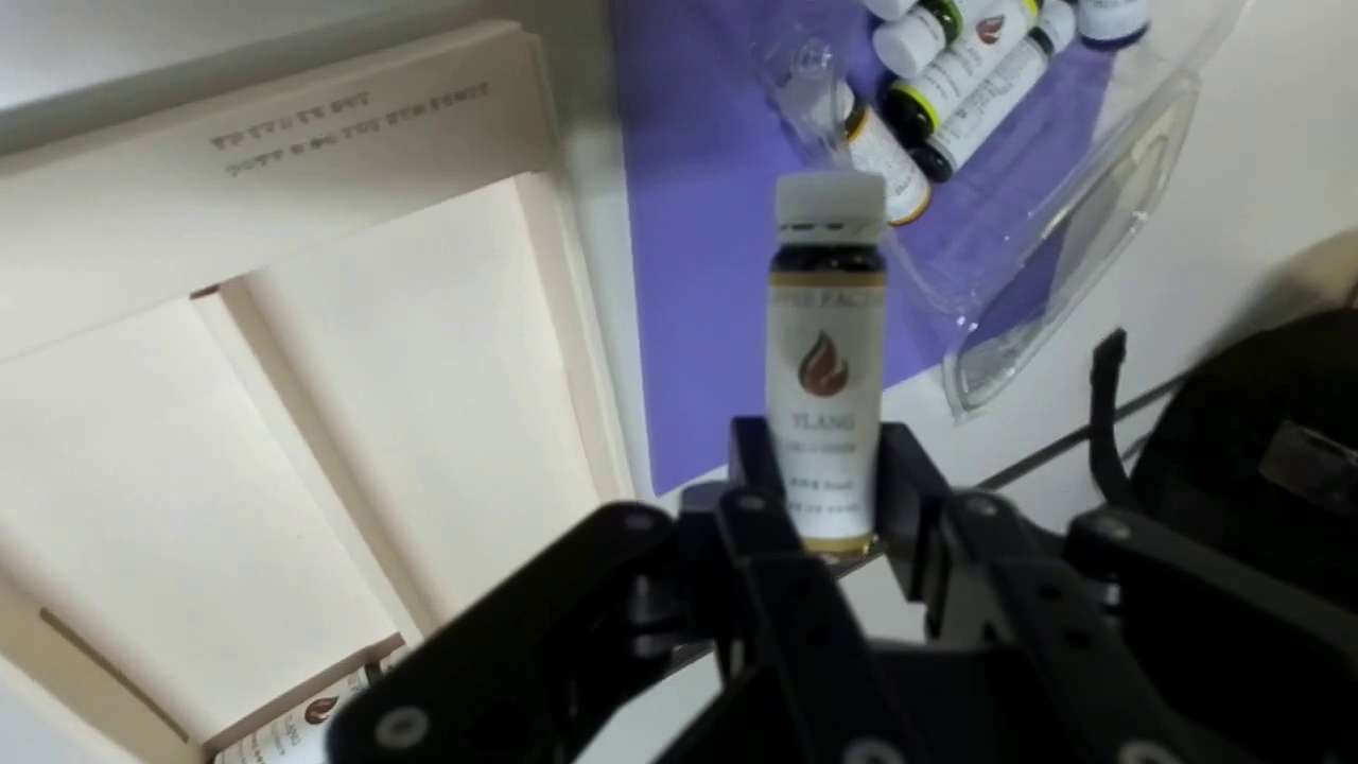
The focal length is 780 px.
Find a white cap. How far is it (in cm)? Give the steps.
Pixel: (832, 203)
Edges: (777, 207), (884, 207)
Apparent span = 884 − 777 = 107 px
Real span ≈ 2.1 cm
Depth = focal length × real span ÷ apparent span = 780 × 2.1 ÷ 107 = 15.3 cm
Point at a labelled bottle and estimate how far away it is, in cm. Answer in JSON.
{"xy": [926, 97], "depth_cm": 28.0}
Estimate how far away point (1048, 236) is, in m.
0.418
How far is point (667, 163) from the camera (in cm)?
26.5
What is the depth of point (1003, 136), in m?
0.346
